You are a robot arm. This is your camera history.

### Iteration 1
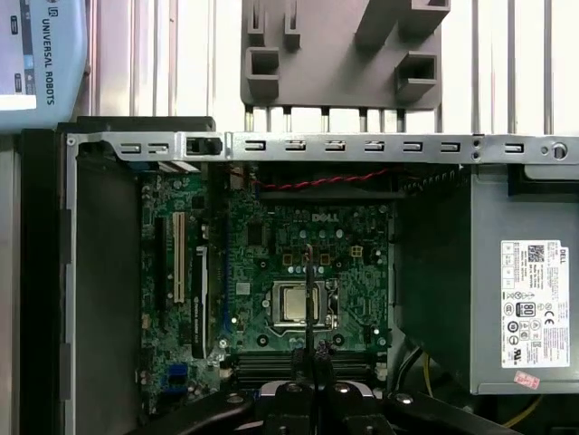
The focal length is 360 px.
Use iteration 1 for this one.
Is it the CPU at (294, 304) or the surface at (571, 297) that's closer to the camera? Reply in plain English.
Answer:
Closer: the surface at (571, 297)
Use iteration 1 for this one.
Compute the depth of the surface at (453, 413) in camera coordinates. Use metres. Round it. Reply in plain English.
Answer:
It's 0.10 metres away.

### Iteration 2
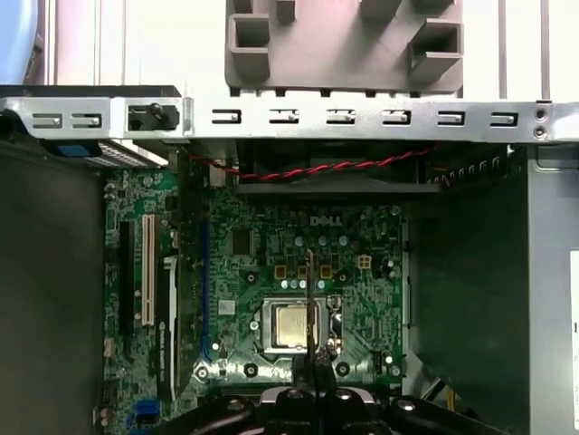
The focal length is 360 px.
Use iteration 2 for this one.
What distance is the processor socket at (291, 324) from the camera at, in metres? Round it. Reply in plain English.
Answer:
Somewhere near 0.29 metres.

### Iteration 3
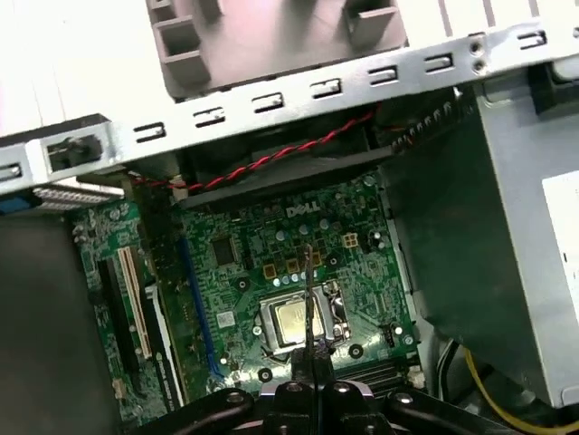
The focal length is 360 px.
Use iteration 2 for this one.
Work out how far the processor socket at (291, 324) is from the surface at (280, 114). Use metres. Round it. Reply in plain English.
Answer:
That's roughly 0.20 metres.
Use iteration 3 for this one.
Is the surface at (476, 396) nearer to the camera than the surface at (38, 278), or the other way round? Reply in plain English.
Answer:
The surface at (38, 278) is in front.
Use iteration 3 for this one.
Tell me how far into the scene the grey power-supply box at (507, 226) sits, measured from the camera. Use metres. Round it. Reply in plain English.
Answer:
Estimated at 0.15 metres.
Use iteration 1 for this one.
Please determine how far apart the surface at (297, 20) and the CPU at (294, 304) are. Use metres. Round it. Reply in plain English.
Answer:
roughly 0.29 metres
